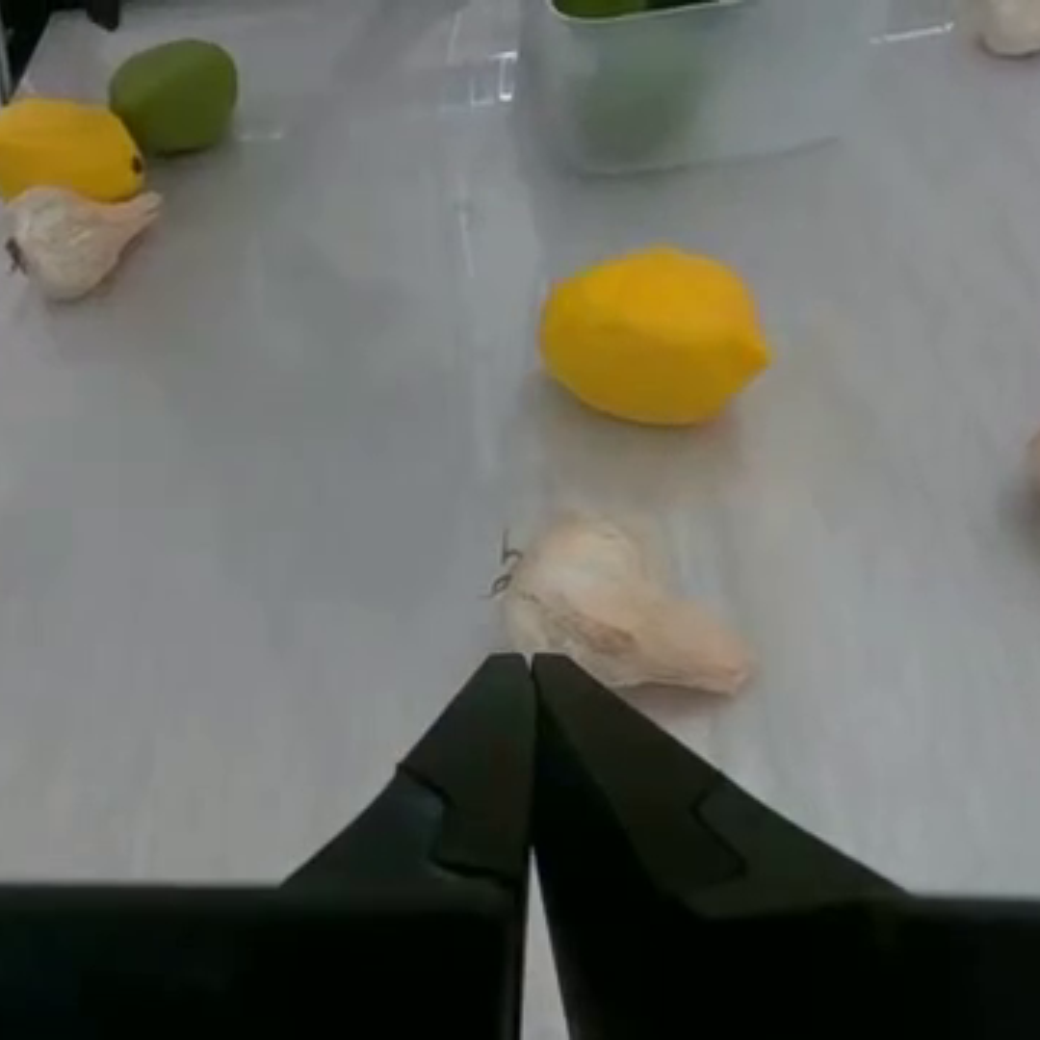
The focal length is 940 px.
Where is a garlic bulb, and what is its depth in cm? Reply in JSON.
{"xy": [73, 232], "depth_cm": 34.7}
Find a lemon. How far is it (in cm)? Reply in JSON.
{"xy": [651, 336], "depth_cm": 26.8}
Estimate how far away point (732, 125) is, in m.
0.365
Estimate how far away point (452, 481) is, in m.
0.292
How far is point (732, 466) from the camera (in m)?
0.284
